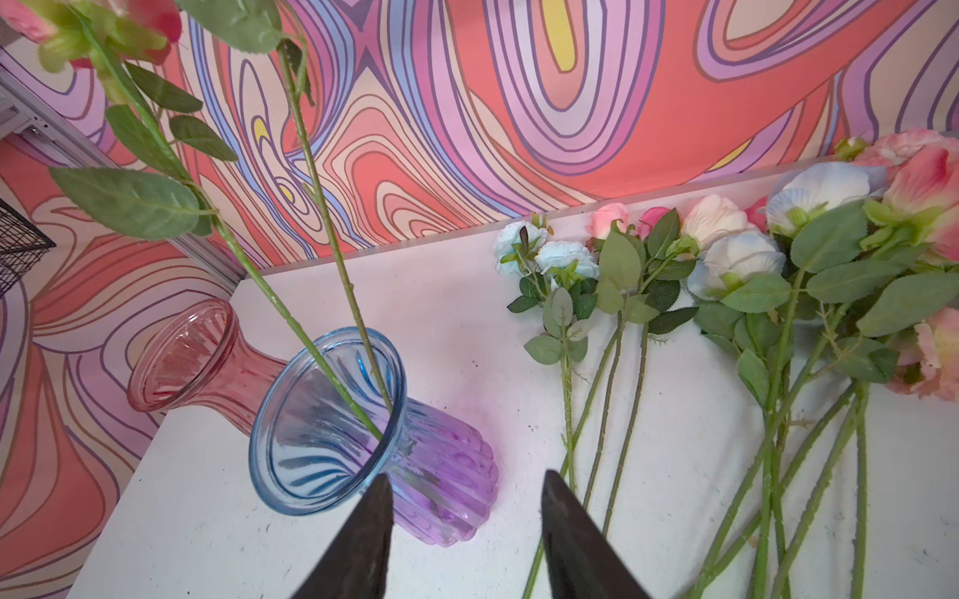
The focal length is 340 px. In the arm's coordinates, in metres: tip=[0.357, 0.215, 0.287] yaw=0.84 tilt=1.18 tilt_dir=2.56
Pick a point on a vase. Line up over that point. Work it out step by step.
Vase: at (317, 458)
Spot straight below the gripper: (564, 557)
Offset right in the picture ≈ -0.121 m
Offset up in the picture ≈ 0.041 m
Picture right, in the arm's axes = (cos(yaw), sin(yaw)) = (cos(0.84), sin(0.84)) = (0.667, 0.745)
Picture up, in the arm's axes = (-sin(yaw), cos(yaw)) = (-0.745, 0.667)
Move = offset right × picture right + offset up × picture up = -0.121 × (0.667, 0.745) + 0.041 × (-0.745, 0.667) = (-0.111, -0.063) m
Goal = tip + move = (0.357, 0.215) + (-0.111, -0.063) = (0.246, 0.152) m
Length of the move = √((-0.111)² + (-0.063)²) = 0.128 m
Lined up to begin with (within 0.02 m)? 0.128 ≥ 0.02, so no
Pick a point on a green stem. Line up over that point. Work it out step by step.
Green stem: at (644, 335)
Spot straight below the gripper: (564, 557)
Offset right in the picture ≈ 0.123 m
Offset up in the picture ≈ 0.177 m
Picture right, in the arm's axes = (cos(yaw), sin(yaw)) = (cos(0.84), sin(0.84)) = (0.667, 0.745)
Picture up, in the arm's axes = (-sin(yaw), cos(yaw)) = (-0.745, 0.667)
Move = offset right × picture right + offset up × picture up = 0.123 × (0.667, 0.745) + 0.177 × (-0.745, 0.667) = (-0.050, 0.210) m
Goal = tip + move = (0.357, 0.215) + (-0.050, 0.210) = (0.307, 0.425) m
Length of the move = √((-0.050)² + 0.210²) = 0.216 m
Lined up to begin with (within 0.02 m)? 0.216 ≥ 0.02, so no
